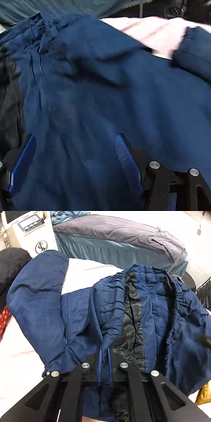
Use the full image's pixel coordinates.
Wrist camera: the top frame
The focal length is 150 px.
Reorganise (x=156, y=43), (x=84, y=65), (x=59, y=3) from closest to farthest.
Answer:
(x=84, y=65)
(x=156, y=43)
(x=59, y=3)

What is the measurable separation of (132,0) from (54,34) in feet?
2.24

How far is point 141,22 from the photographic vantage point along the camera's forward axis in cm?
30.8

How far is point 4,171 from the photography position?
0.06 meters

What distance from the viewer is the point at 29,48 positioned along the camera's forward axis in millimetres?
232

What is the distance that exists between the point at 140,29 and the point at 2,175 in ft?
1.16

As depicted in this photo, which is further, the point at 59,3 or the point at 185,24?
the point at 59,3

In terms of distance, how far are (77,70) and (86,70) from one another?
0.01m

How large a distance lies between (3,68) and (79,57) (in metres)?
0.15

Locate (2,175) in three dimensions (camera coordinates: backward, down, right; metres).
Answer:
(-0.058, 0.040, -0.053)

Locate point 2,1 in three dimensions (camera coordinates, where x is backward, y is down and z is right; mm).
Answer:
(-746, -869, -803)

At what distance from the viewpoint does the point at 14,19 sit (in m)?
1.01

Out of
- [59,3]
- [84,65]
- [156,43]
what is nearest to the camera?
[84,65]

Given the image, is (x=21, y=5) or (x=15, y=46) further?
(x=21, y=5)

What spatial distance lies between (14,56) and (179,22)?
398mm

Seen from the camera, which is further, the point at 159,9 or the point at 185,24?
the point at 159,9

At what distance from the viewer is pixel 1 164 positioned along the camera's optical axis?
62 mm

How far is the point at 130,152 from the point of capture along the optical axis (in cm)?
9.1

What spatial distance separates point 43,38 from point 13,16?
4.109 feet

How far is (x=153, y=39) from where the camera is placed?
0.29m

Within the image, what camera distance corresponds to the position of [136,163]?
0.08 meters

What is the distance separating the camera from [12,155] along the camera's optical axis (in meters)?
0.07

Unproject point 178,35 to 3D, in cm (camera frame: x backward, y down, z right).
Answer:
(-28.5, -15.5, 17.9)
